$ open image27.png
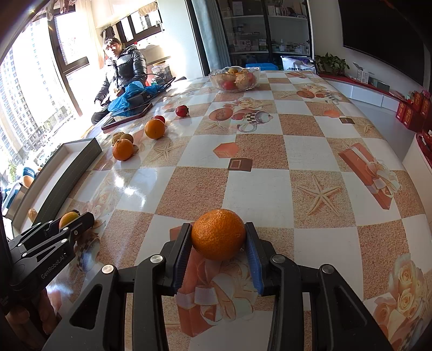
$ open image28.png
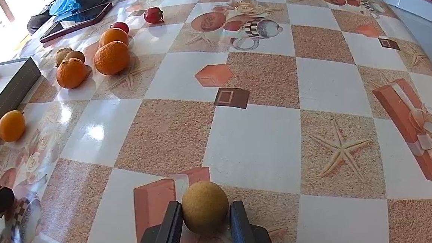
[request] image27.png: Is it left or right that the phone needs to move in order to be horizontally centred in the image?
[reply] right
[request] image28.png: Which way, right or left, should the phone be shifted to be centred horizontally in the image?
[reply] right
